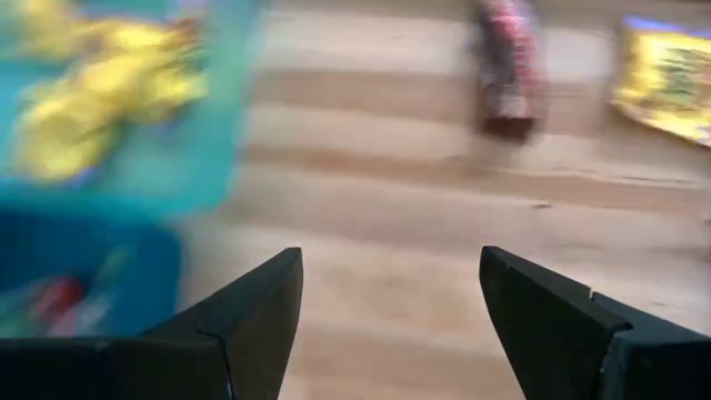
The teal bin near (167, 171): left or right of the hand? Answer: Left
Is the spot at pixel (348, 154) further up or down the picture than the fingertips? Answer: Up
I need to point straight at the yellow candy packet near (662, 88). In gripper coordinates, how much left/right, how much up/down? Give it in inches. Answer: 6.8 inches to the right, 1.7 inches up
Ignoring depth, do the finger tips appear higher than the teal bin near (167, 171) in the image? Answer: No
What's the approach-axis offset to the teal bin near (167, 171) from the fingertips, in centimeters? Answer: 15.7 centimeters
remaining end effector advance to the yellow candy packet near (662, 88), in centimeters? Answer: 13.2 centimeters
